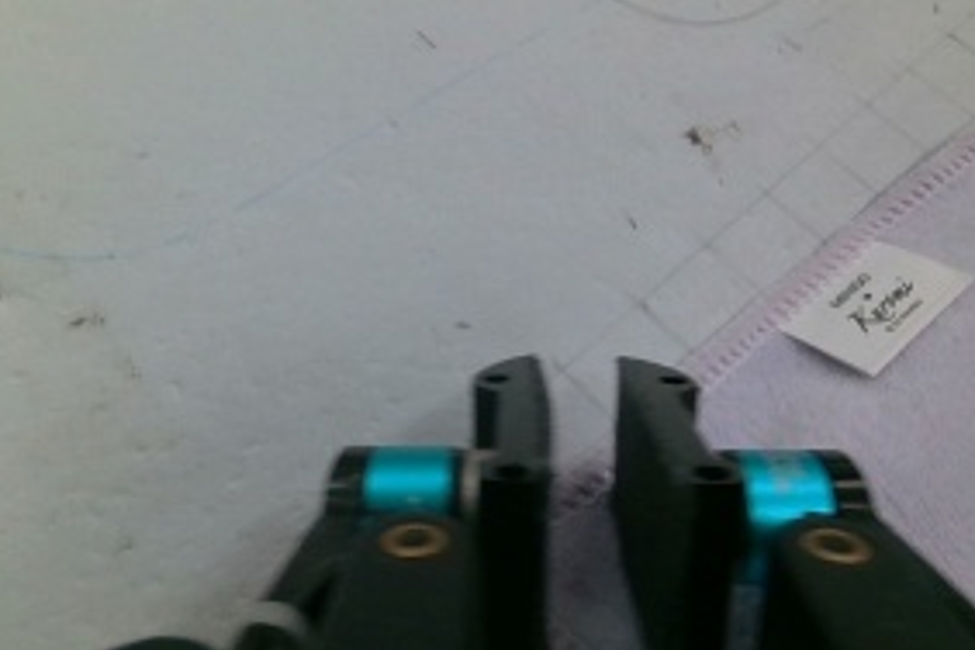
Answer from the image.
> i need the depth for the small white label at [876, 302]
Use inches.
5.3 in.
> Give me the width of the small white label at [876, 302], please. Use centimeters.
1.7 cm.
